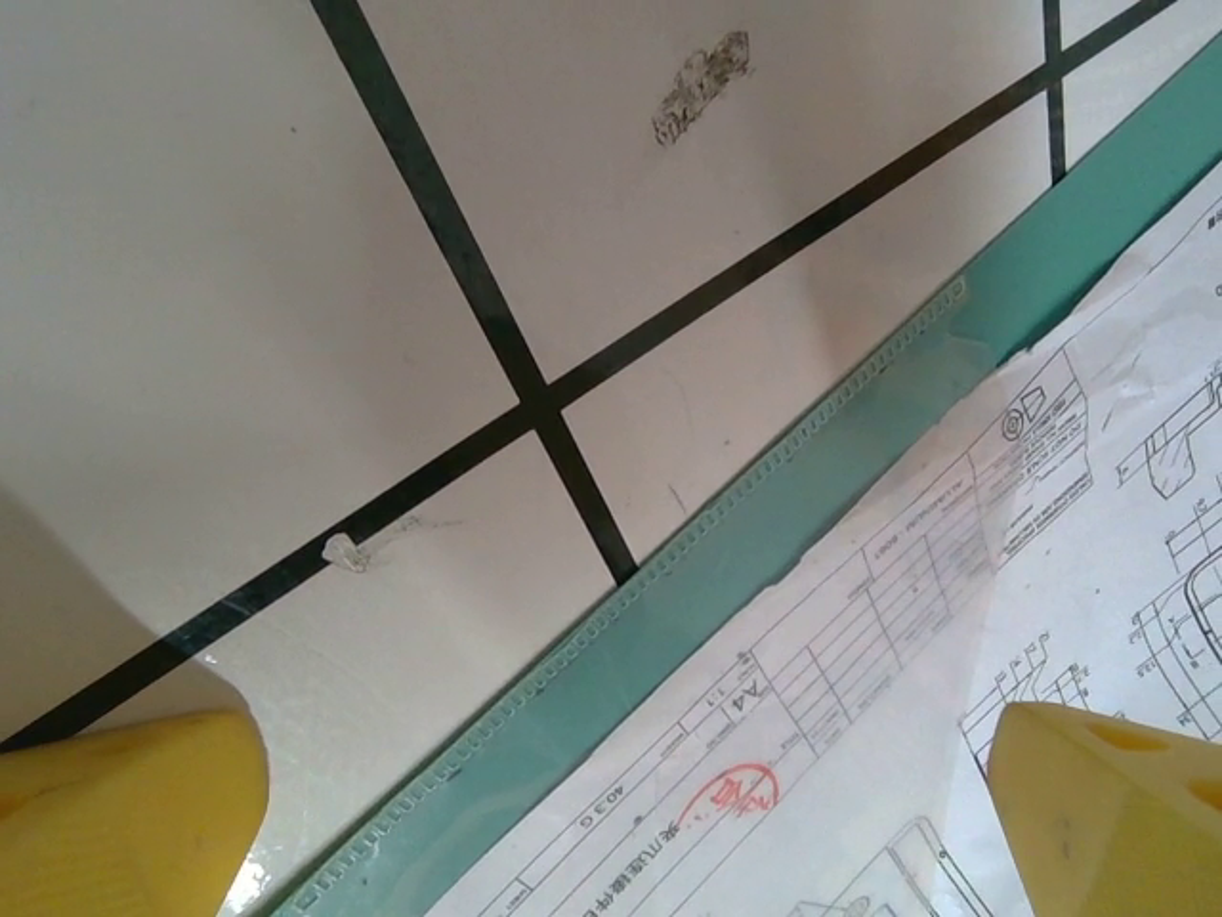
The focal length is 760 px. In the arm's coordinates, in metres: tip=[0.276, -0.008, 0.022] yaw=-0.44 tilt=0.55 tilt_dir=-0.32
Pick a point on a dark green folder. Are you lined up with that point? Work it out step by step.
Dark green folder: pixel (426, 835)
Spot straight below the gripper: (556, 665)
Offset right in the picture ≈ -0.021 m
Offset up in the picture ≈ -0.022 m
Picture right, in the arm's axes = (cos(yaw), sin(yaw)) = (cos(-0.44), sin(-0.44)) = (0.905, -0.426)
Picture up, in the arm's axes = (-sin(yaw), cos(yaw)) = (0.426, 0.905)
Move = offset right · picture right + offset up · picture up = -0.021 · (0.905, -0.426) + (-0.022) · (0.426, 0.905) = (-0.028, -0.011) m
Target = tip + move = (0.276, -0.008) + (-0.028, -0.011) = (0.248, -0.019) m
Length of the move = √((-0.028)² + (-0.011)²) = 0.030 m
Lined up (within 0.02 m)? 0.030 ≥ 0.02, so no
